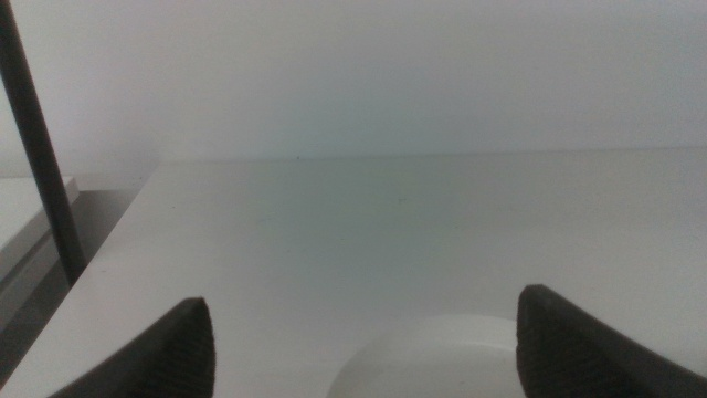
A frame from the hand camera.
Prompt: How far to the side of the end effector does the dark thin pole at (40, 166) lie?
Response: Maybe 26.5 centimetres left.

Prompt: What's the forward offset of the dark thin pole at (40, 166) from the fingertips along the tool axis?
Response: About 30.2 centimetres.

